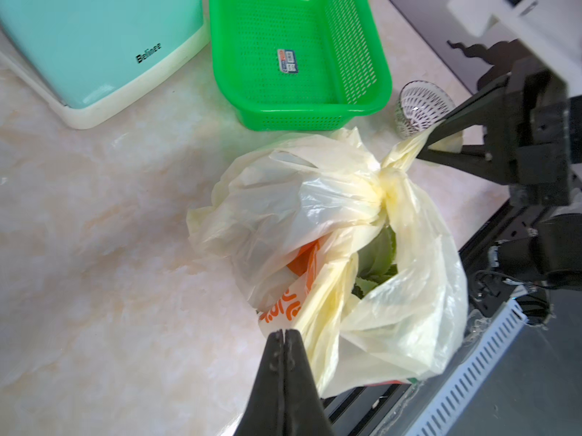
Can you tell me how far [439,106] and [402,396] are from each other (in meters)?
0.459

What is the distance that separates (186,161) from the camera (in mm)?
365

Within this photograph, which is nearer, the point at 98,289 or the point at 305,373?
the point at 305,373

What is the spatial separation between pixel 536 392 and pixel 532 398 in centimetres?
1.1

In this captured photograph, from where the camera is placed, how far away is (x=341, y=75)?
1.537 feet

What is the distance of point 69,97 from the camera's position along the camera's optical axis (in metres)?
0.289

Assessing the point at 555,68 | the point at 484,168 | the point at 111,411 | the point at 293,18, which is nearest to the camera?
the point at 555,68

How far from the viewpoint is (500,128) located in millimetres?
183

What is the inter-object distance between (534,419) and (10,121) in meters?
0.855

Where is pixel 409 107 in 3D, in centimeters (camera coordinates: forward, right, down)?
(47.0, 22.4, -19.8)

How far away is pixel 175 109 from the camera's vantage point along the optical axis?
1.254ft

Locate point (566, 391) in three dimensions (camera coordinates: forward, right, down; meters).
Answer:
(0.410, 0.426, 0.252)

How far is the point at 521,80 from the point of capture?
6.68 inches

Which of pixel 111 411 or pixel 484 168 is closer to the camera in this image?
pixel 484 168

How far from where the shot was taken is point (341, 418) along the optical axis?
32.6 cm

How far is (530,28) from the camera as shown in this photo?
142 millimetres

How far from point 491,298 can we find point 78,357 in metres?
0.580

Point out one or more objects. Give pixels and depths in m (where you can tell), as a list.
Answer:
- knot (387, 188): 0.149 m
- pineapple (379, 260)
